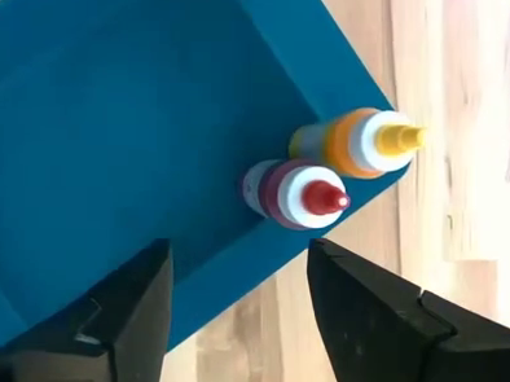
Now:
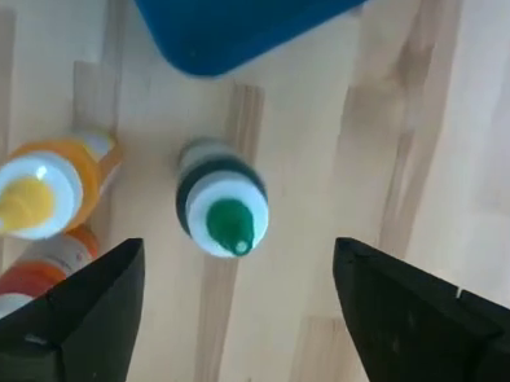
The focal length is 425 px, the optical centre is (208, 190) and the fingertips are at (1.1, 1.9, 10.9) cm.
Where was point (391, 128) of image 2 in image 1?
[240, 377]
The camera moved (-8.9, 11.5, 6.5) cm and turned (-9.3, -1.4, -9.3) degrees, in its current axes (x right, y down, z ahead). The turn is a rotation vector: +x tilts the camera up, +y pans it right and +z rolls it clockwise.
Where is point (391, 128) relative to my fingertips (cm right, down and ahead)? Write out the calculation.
Same point in image 1: (240, 377)
Lens distortion: small
Corrected for the turn = (240, 377) rotated by (9.3, 1.4, 9.3) degrees = (225, 303)
Disparity in y = 303 − 128 = 175 px
Pixels from centre = 303 − 190 = 113 px
Depth = (focal length × move down − pixels from centre × move ahead) / disparity = (425 × 11.5 − 113 × 6.5) / 175 = (4887.5 − 734.5) / 175 = 4153 / 175 = 23.7 cm
Right of the camera = (x − centre x) × depth / focal length = (391 − 208) × 23.7 / 425 = 10.2 cm
Down from the camera = (y − centre y) × depth / focal length = (128 − 190) × 23.7 / 425 = -3.5 cm
From the fingertips = (right, down, depth) − fingertips = (10.2, -3.5, 23.7) − (1.1, 1.9, 10.9) = (9.1, -5.4, 12.8) cm
Between the fingers? no
